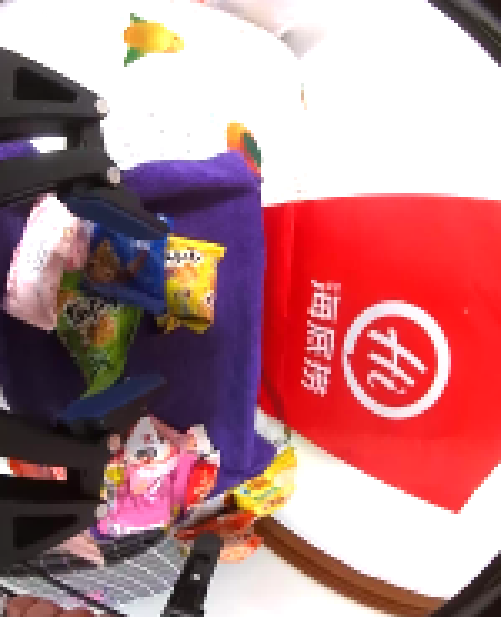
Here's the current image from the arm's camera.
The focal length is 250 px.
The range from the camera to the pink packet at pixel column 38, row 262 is 9.7 cm.
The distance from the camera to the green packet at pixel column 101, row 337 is 12.0 cm.
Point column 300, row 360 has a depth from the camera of 21.7 cm.
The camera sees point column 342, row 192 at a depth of 27.1 cm.
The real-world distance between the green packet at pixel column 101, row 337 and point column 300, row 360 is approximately 16.1 cm.
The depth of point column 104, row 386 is 11.9 cm.
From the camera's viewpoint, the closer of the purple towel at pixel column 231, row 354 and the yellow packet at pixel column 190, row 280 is the yellow packet.
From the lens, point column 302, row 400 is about 22.0 cm away.
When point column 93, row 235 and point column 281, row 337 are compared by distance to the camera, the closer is point column 93, row 235.
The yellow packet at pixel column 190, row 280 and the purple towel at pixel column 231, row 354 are 10.3 cm apart.
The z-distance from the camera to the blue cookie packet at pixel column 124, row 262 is 12.9 cm.
